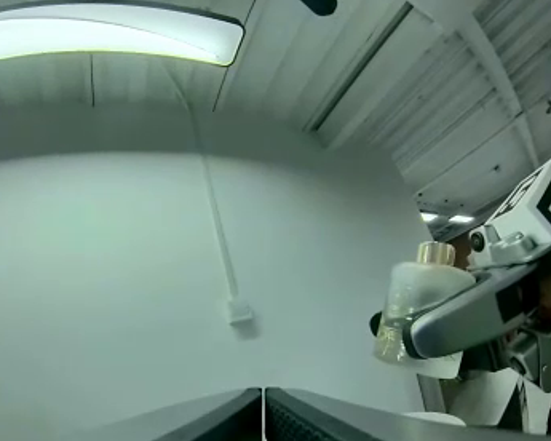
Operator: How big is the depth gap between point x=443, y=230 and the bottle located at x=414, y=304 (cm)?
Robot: 468 cm.
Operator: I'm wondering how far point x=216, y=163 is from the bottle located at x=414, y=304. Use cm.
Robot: 123 cm.
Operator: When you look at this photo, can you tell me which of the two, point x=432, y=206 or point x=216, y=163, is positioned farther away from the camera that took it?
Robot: Point x=432, y=206.
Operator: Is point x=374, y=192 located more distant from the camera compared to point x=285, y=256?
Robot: Yes.
